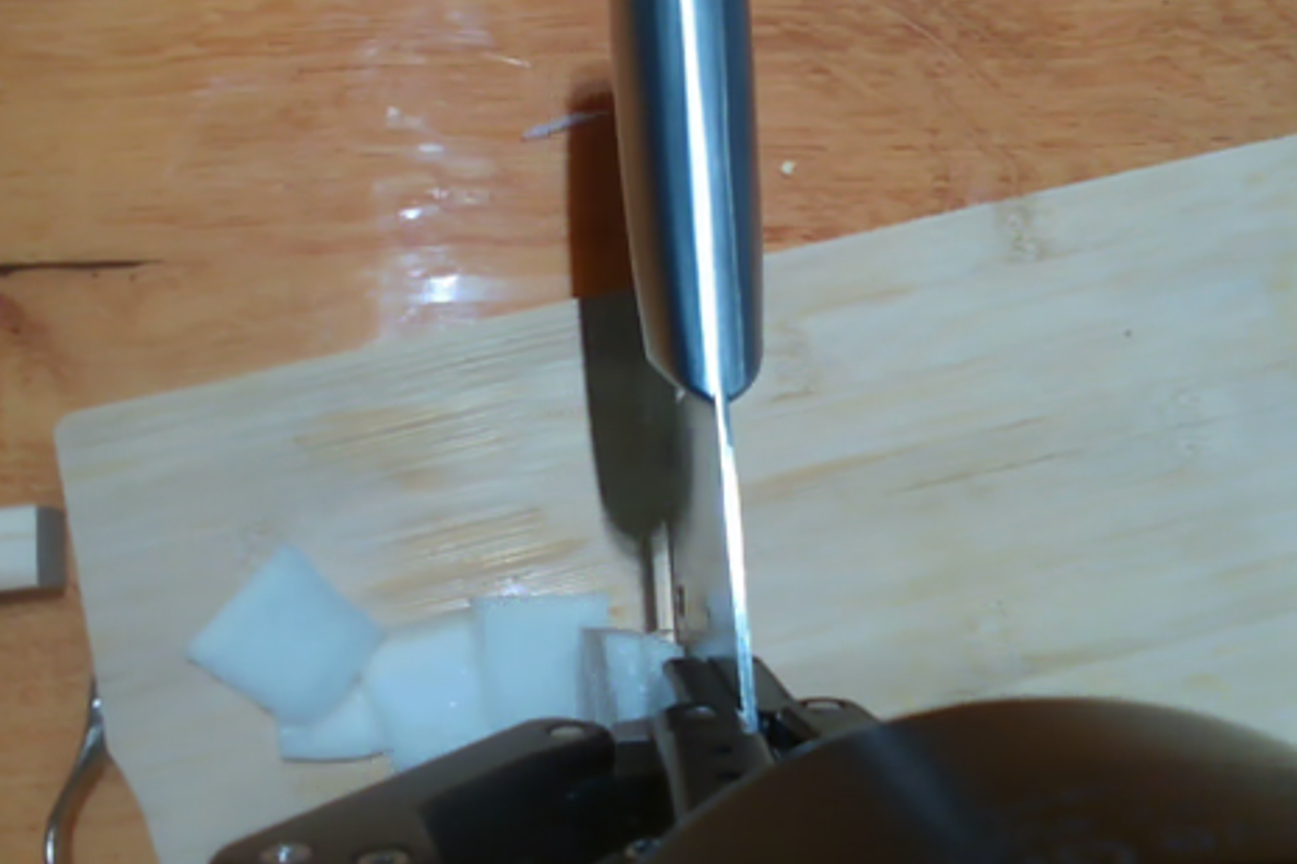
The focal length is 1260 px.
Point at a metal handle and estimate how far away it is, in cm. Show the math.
Position in the image: (686, 99)
Opposite edges: (620, 147), (754, 140)
Apparent size = √((754 - 620)² + (147 - 140)²) = 134 px
True size ≈ 2.0 cm
Depth = focal length × true size / apparent size = 1260 × 2.0 / 134 = 18.8 cm
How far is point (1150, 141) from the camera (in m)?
0.333
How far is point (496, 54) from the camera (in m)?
0.336
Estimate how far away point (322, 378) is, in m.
0.303
